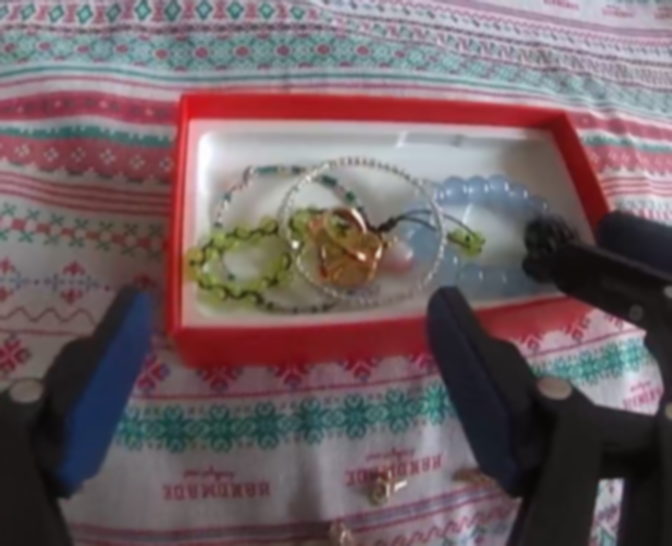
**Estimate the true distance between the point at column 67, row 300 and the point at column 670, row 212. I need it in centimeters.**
About 34.4cm.

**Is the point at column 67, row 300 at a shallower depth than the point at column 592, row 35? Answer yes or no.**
Yes.

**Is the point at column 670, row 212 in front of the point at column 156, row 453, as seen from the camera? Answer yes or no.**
No.

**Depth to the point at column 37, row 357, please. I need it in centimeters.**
About 14.9cm.

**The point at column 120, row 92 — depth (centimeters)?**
About 19.9cm.

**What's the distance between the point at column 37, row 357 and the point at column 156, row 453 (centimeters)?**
About 5.6cm.

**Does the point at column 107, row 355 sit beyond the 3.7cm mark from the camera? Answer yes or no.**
Yes.

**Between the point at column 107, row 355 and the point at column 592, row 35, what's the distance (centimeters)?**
About 41.2cm.

